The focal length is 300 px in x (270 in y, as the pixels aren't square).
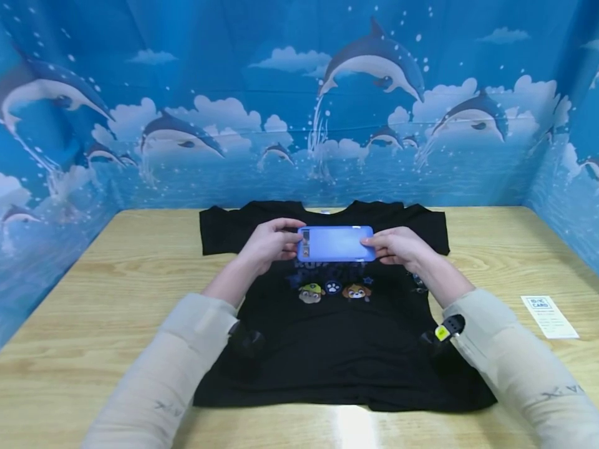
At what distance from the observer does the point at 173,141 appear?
606 mm

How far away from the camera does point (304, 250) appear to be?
471mm

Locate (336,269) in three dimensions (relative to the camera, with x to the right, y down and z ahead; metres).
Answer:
(0.071, 0.095, 0.555)

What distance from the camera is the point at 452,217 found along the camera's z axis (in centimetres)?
67.1

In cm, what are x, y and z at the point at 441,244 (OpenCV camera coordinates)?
(29.6, 4.6, 58.8)

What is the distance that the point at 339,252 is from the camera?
0.460 metres

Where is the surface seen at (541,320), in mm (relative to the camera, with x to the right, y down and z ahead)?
(398, 175, 451)

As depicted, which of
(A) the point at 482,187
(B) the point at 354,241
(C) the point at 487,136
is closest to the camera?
(B) the point at 354,241

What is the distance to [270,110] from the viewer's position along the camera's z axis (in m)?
0.574

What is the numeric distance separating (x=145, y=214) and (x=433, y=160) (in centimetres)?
66.6

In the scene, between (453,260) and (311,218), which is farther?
(311,218)

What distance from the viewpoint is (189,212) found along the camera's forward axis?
2.363 feet

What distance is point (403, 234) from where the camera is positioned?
43.4 centimetres

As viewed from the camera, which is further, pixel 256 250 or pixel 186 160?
pixel 186 160

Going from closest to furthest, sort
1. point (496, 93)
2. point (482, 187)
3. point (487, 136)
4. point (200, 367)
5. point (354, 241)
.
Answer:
point (200, 367)
point (354, 241)
point (496, 93)
point (487, 136)
point (482, 187)

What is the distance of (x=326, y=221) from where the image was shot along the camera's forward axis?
0.634 metres

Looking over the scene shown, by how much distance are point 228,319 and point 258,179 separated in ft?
1.315

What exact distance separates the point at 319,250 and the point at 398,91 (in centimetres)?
36.4

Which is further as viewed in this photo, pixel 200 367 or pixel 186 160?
pixel 186 160

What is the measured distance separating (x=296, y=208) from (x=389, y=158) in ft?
0.812

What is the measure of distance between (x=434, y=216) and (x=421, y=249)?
31.6cm

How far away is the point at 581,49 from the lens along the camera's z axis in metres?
0.494

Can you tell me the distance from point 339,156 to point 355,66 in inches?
7.23
